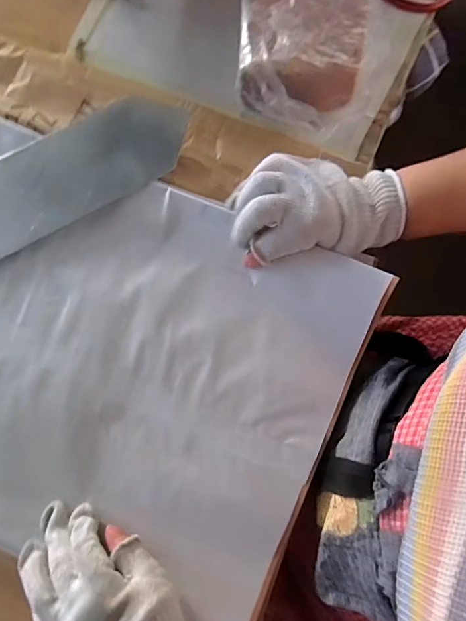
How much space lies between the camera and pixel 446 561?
0.211m

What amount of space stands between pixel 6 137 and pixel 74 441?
1.043 ft

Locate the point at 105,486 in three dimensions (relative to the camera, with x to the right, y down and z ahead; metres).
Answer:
(-0.113, 0.157, 0.336)

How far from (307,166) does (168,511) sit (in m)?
0.318

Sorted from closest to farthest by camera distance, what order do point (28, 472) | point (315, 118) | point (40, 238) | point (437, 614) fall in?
point (437, 614), point (28, 472), point (40, 238), point (315, 118)

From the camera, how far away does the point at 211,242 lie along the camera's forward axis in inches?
16.11

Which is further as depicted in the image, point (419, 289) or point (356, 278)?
point (419, 289)

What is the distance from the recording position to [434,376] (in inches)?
11.89

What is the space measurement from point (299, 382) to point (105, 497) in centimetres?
20.0

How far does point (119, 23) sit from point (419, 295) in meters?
0.478

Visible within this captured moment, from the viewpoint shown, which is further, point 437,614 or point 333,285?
point 333,285

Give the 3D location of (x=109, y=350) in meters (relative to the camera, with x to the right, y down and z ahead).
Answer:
(-0.117, 0.040, 0.372)

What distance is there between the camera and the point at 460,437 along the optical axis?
0.236 metres

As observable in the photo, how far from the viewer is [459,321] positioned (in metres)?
0.453

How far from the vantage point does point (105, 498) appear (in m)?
0.333

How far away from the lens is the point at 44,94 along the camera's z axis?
46.1 cm

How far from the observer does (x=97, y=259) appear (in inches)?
15.51

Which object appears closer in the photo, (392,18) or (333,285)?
(333,285)

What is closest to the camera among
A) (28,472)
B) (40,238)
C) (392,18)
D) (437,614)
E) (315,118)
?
(437,614)

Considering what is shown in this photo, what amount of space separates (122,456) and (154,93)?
1.243ft

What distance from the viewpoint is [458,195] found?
366mm

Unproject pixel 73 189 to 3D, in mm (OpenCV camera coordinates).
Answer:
(-162, -117, 418)

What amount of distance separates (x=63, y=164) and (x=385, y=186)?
12.22 inches
